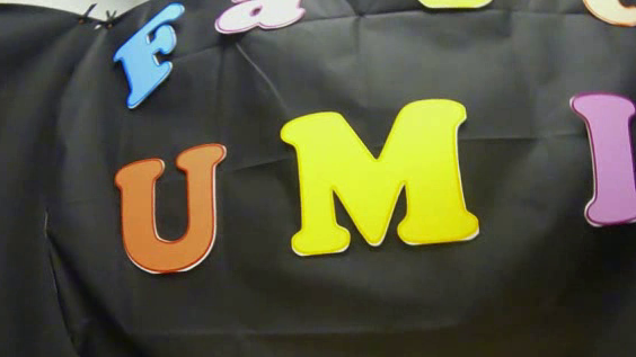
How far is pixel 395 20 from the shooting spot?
2.271 ft

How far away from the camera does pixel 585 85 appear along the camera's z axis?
564 mm

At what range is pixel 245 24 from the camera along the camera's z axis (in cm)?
78.6

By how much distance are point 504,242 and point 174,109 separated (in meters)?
0.769

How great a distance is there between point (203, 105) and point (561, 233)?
30.78 inches

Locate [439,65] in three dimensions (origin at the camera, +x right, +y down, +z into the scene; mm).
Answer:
(213, -259, 647)

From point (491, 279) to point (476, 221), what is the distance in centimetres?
12.2

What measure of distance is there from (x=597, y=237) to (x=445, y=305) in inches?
12.86

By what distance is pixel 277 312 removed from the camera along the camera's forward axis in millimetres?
643

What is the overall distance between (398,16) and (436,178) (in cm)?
41.4

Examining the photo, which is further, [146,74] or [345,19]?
[146,74]

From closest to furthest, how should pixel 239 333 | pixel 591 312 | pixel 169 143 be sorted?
pixel 591 312 < pixel 239 333 < pixel 169 143

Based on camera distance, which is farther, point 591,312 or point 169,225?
point 169,225

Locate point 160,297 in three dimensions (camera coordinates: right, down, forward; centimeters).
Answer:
(-36.7, 26.7, 71.8)

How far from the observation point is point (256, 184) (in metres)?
0.698

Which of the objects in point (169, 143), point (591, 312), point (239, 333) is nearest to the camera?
point (591, 312)

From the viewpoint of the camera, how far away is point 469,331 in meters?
0.543

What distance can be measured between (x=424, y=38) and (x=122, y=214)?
781mm

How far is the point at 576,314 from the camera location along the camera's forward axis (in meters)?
0.496

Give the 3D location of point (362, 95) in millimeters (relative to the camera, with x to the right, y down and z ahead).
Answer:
(75, -181, 670)

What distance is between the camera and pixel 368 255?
61.1 centimetres

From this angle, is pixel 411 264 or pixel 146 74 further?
pixel 146 74

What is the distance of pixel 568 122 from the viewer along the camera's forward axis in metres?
0.558
